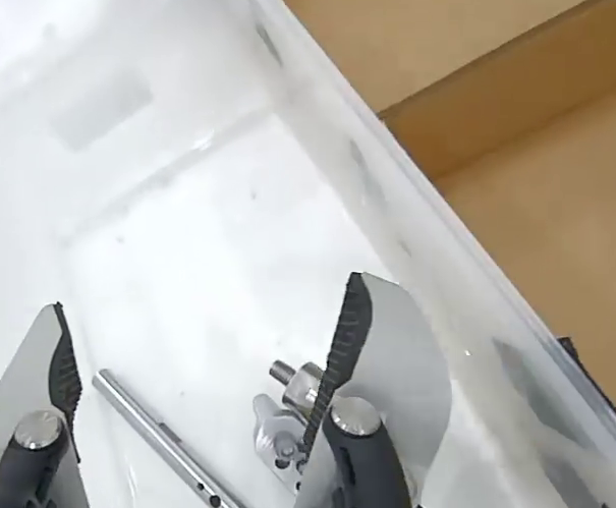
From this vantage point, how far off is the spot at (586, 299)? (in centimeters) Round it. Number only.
23
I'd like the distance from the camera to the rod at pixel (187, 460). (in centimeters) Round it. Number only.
25
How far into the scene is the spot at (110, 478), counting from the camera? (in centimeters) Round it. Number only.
25
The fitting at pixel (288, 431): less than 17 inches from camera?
Yes
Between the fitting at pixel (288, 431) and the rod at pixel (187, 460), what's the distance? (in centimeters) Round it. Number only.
6
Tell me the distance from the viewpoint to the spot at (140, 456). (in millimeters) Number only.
254
